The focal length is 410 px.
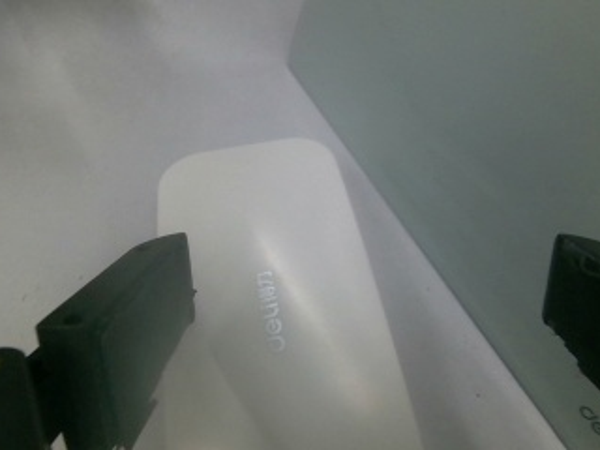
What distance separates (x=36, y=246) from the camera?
0.524ft

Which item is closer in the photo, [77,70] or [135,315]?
[135,315]

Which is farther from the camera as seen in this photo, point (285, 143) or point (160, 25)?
point (160, 25)

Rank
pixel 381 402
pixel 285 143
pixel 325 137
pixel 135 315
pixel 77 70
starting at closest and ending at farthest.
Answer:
1. pixel 135 315
2. pixel 381 402
3. pixel 285 143
4. pixel 325 137
5. pixel 77 70

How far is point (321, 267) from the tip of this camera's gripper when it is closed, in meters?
0.016

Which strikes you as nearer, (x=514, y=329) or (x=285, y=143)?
(x=514, y=329)

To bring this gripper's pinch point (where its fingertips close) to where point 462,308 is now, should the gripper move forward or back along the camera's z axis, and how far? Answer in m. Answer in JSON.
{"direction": "forward", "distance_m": 0.028}

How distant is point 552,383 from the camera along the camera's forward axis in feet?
0.381

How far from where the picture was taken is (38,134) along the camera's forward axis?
185 mm

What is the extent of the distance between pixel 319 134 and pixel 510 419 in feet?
0.424

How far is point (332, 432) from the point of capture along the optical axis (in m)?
0.096

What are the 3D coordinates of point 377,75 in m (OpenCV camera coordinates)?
(0.029, -0.055, 0.149)

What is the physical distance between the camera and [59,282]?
0.153 metres

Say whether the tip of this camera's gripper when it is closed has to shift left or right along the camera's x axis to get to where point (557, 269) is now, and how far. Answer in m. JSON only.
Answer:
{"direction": "right", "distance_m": 0.036}

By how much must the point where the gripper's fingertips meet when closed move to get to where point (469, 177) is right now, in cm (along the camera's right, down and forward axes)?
(3.6, -2.1, 1.3)

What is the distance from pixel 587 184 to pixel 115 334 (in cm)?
10.7

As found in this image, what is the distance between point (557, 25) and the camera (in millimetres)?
93

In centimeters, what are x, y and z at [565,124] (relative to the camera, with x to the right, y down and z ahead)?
(6.6, -2.5, 9.7)

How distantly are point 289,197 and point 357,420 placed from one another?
0.070 m

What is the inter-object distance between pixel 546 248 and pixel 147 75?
18.6 centimetres

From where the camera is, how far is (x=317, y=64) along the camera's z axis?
180 mm

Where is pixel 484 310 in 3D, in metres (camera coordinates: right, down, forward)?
(0.062, 0.029, 0.132)

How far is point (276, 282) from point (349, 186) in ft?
0.206

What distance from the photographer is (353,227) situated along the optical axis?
0.419 ft

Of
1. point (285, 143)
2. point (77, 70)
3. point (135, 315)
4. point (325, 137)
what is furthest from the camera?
point (77, 70)

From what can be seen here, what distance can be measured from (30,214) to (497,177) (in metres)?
0.171

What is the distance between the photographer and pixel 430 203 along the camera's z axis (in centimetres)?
14.1
